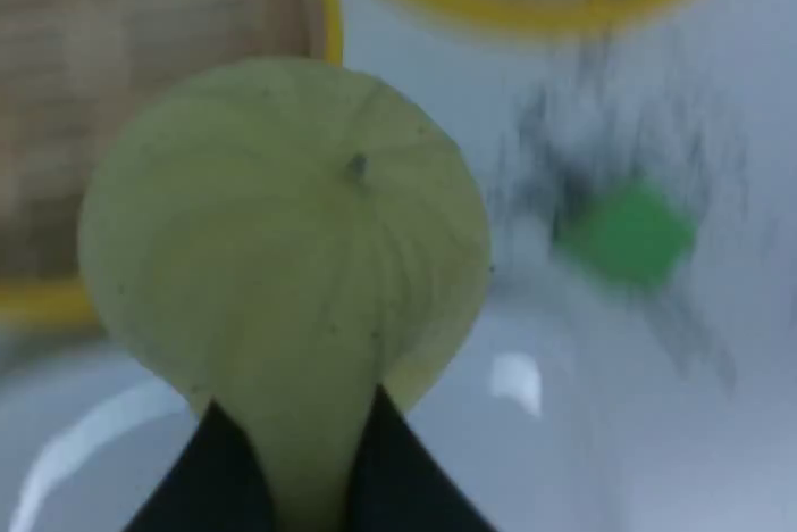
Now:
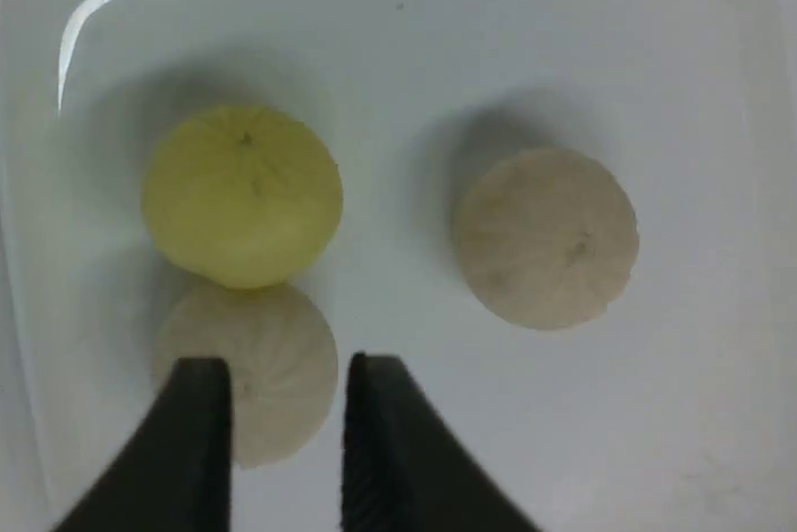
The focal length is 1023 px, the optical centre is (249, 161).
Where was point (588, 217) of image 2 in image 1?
out of view
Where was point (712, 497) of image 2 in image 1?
out of view
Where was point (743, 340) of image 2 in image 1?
out of view
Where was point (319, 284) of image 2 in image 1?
out of view
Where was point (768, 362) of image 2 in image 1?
out of view
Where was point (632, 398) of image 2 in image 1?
out of view
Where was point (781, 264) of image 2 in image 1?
out of view
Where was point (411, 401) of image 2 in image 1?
on the gripper
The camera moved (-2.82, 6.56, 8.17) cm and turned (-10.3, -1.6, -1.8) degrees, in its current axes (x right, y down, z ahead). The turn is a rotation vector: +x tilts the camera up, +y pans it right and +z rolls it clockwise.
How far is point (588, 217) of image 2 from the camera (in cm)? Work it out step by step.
Match in image 1: out of view, so can't triangulate
Estimated depth: about 27.8 cm
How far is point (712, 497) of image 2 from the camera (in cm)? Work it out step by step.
Match in image 1: out of view, so can't triangulate
Estimated depth: about 31.8 cm
